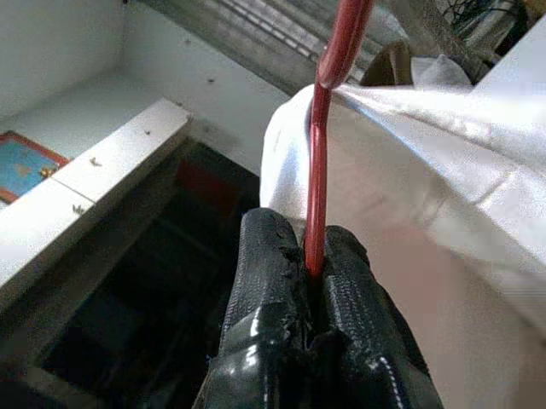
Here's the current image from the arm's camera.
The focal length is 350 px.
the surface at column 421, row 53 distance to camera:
100 centimeters
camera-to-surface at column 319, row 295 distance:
7 centimeters
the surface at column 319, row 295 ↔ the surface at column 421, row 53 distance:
113 centimeters
